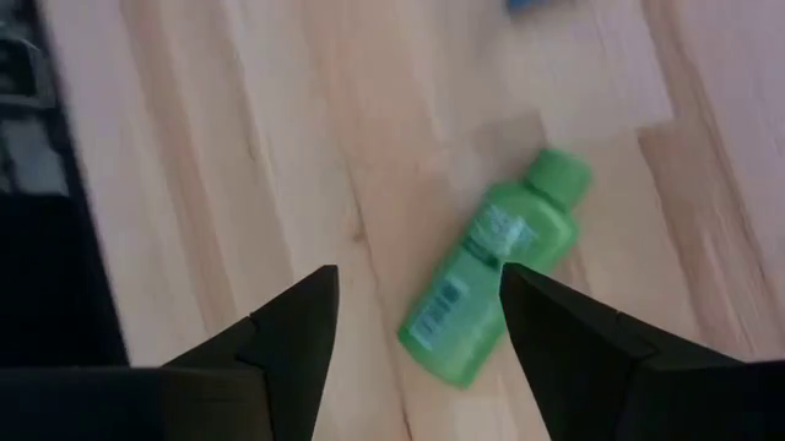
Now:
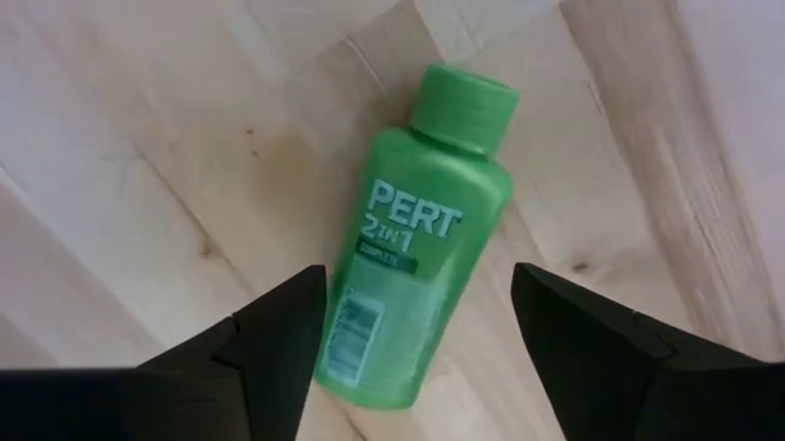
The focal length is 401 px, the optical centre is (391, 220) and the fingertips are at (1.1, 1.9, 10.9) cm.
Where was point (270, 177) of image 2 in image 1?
[418, 196]
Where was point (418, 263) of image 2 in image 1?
[498, 262]
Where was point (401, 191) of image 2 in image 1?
[503, 214]
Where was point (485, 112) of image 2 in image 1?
[568, 177]
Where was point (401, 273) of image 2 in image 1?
[486, 267]
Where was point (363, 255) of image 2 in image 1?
[467, 249]
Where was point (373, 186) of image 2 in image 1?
[487, 206]
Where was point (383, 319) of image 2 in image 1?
[464, 298]
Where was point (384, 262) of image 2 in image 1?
[478, 257]
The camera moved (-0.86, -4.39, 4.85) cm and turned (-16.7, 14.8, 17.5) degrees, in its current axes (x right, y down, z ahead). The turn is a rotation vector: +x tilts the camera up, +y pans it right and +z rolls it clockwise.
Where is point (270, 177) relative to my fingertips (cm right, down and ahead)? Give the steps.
Match in image 1: (418, 196)
Lens distortion: small
Without the rotation = (418, 196) rotated by (16.7, -14.8, -17.5) degrees = (284, 81)
Disparity in y = 81 - 177 = -96 px
Pixels from centre = 81 - 220 = -139 px
Depth = (focal length * move down - pixels from centre * move ahead) / disparity = (401 * (-4.39) - (-139) * 4.85) / (-96) = (-1760.39 - (-674.15)) / (-96) = -1086.24 / (-96) = 11.3 cm
Right of the camera = (x - centre x) * depth / focal length = (270 - 391) * 11.3 / 401 = -3.4 cm
Down from the camera = (y - centre y) * depth / focal length = (177 - 220) * 11.3 / 401 = -1.2 cm
From the fingertips = (right, down, depth) - fingertips = (-3.4, -1.2, 11.3) - (1.1, 1.9, 10.9) = (-4.5, -3.1, 0.4) cm
Between the fingers? no
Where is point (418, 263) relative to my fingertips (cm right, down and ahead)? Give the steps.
Match in image 1: (498, 262)
Lens distortion: small
Without the rotation = (498, 262) rotated by (16.7, -14.8, -17.5) degrees = (384, 128)
Disparity in y = 128 - 263 = -135 px
Pixels from centre = 128 - 220 = -92 px
Depth = (focal length * move down - pixels from centre * move ahead) / disparity = (401 * (-4.39) - (-92) * 4.85) / (-135) = (-1760.39 - (-446.2)) / (-135) = -1314.19 / (-135) = 9.7 cm
Right of the camera = (x - centre x) * depth / focal length = (418 - 391) * 9.7 / 401 = 0.7 cm
Down from the camera = (y - centre y) * depth / focal length = (263 - 220) * 9.7 / 401 = 1.0 cm
From the fingertips = (right, down, depth) - fingertips = (0.7, 1.0, 9.7) - (1.1, 1.9, 10.9) = (-0.4, -0.9, -1.2) cm
Between the fingers? maybe
